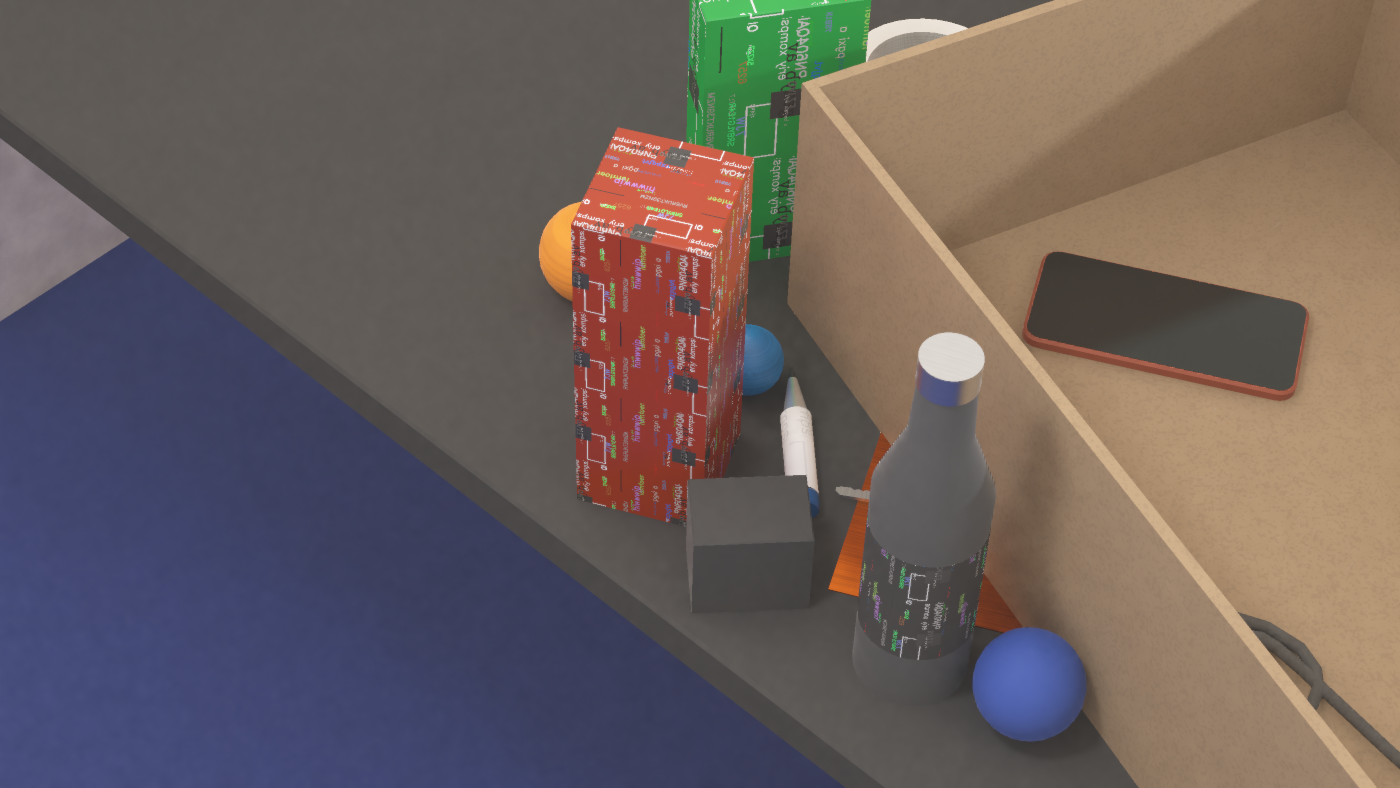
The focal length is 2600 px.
A string stretched from the marker at (799, 440) to the phone at (1167, 325) would measure 0.23 m.
Between the spot at pixel (1392, 522) and the box at (749, 543), the distance is 0.36 m.
The spot at pixel (1090, 564) lies at roughly 1.26 m from the camera.
The range from the camera to the spot at pixel (1371, 217) is 1.57 m.
The bottle at (927, 536) is at a depth of 1.23 m.
Between the spot at pixel (1371, 217) and the bottle at (927, 536), the distance is 0.49 m.
The vector from the spot at pixel (1314, 272) to the spot at pixel (798, 188) has a length of 0.33 m.
